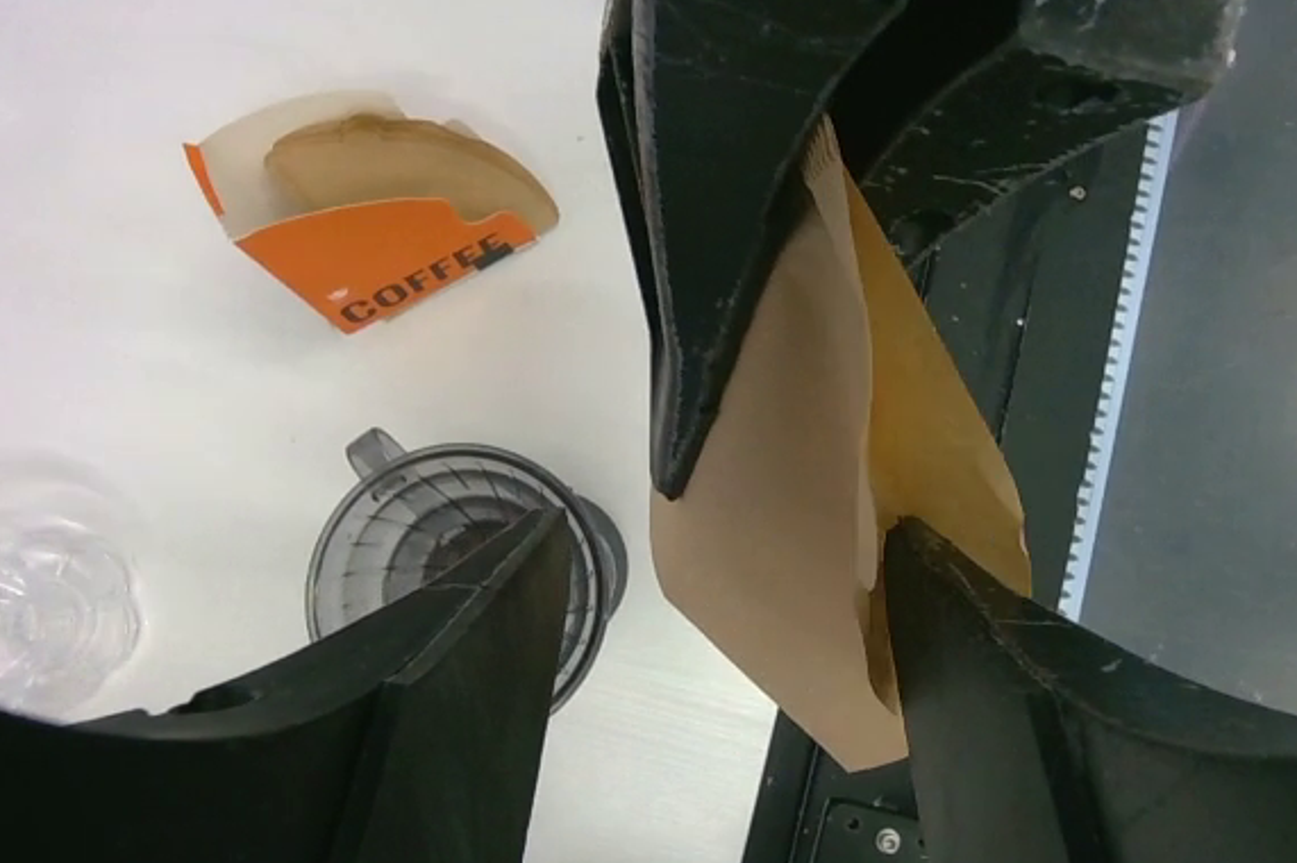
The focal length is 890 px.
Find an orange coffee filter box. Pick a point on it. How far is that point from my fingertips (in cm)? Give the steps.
Where the fingertips would meet: pixel (721, 540), depth ≈ 14.9 cm
Orange coffee filter box: pixel (373, 207), depth ≈ 42.5 cm
Ahead = object depth - fingertip depth = 42.5 - 14.9 = 27.6 cm
Right of the fingertips ≈ -16.5 cm
Down from the fingertips ≈ -12.4 cm
Distance = √(ahead² + right² + down²) = √(27.6² + (-16.5)² + (-12.4)²) = 34.5 cm
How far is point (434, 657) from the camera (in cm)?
8.6
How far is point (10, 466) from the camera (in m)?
0.515
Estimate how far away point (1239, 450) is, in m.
0.529
